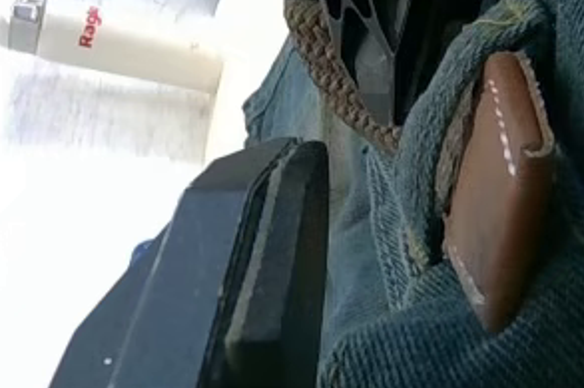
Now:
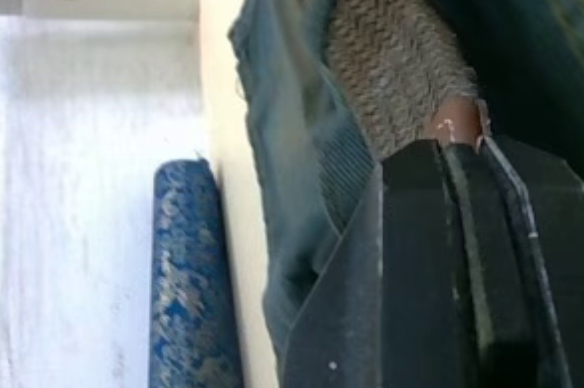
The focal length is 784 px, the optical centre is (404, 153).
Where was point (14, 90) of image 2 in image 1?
[10, 129]
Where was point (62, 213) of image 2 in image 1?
[26, 271]
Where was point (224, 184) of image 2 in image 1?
hidden
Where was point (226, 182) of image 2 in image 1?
hidden
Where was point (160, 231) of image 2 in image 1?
hidden
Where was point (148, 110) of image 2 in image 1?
[143, 176]
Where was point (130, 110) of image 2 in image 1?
[125, 173]
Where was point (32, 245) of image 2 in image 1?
out of view
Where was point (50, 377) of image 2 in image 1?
out of view
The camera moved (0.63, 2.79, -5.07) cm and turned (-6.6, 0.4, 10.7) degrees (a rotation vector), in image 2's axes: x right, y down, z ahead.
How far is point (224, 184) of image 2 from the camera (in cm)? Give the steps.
Same point in image 1: hidden, so can't triangulate
Estimated depth ≈ 73.1 cm
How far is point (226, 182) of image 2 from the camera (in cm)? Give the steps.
Same point in image 1: hidden, so can't triangulate
Estimated depth ≈ 71.8 cm
